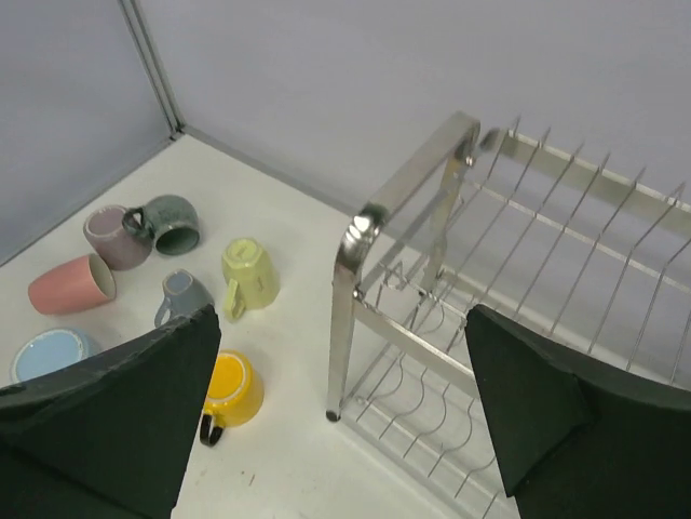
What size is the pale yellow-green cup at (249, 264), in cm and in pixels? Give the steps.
True span ≈ 12.3 cm
Opposite edges: (248, 237), (252, 309)
Span in the image = √((252 − 248)² + (309 − 237)²) = 72 px
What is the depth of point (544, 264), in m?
0.65
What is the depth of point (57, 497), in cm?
6.9
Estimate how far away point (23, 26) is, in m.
0.69
